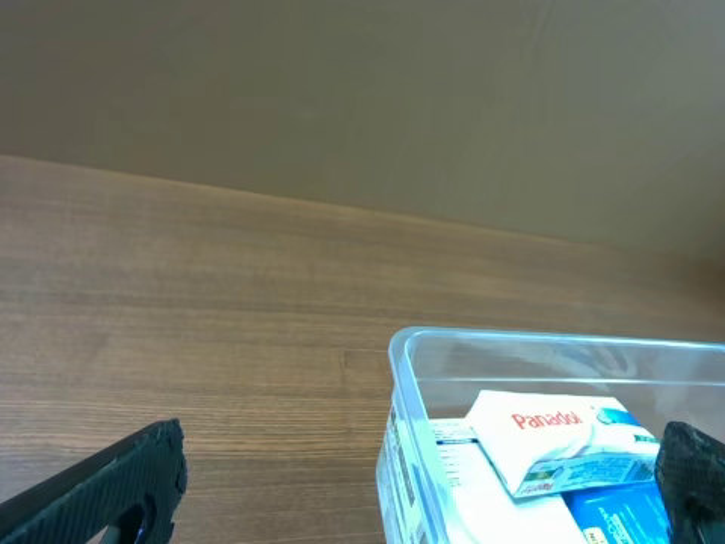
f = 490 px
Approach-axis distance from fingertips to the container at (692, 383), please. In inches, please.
Around 8.3 in
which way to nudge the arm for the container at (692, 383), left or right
Right
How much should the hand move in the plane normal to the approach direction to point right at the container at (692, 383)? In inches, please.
7.7 in right, 6.1 in down
